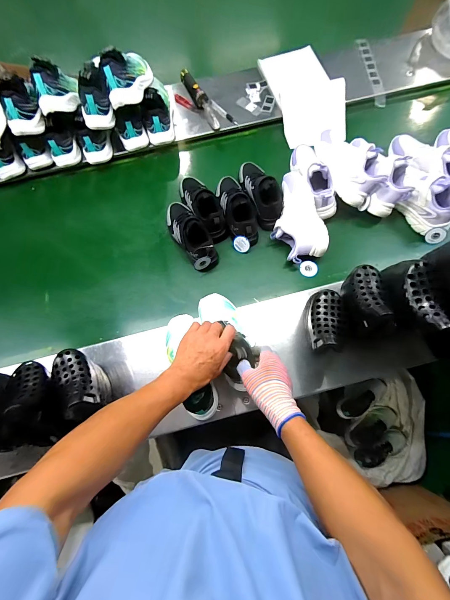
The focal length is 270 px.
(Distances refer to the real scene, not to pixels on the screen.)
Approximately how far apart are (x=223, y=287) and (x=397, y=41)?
3.487 feet

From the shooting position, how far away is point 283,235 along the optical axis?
70.1 cm

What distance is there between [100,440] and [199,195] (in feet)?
1.857

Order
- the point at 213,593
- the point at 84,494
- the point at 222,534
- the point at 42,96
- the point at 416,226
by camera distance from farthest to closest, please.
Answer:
1. the point at 416,226
2. the point at 42,96
3. the point at 84,494
4. the point at 222,534
5. the point at 213,593

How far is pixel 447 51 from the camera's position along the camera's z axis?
34.30 inches

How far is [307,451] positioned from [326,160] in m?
0.678

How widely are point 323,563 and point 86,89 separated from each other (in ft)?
3.146

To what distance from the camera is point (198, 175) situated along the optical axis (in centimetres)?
87.1

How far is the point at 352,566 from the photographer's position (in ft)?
0.964

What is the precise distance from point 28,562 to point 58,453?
0.094m

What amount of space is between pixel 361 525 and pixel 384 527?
2.4cm

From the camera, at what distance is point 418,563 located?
261 mm

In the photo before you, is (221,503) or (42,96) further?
(42,96)

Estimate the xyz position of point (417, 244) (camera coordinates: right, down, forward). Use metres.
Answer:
(0.537, -0.154, 0.740)

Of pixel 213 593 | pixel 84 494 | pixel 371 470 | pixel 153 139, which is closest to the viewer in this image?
pixel 213 593

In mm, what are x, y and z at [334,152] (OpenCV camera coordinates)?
(286, -383, 691)

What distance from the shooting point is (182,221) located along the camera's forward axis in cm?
68.7

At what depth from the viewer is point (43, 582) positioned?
20.2 cm

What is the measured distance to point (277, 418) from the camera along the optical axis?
411mm

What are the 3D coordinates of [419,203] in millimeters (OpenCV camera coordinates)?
(505, -252, 690)

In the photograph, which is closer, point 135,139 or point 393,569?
point 393,569

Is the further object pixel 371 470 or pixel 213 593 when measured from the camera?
pixel 371 470

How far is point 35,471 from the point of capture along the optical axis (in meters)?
0.267
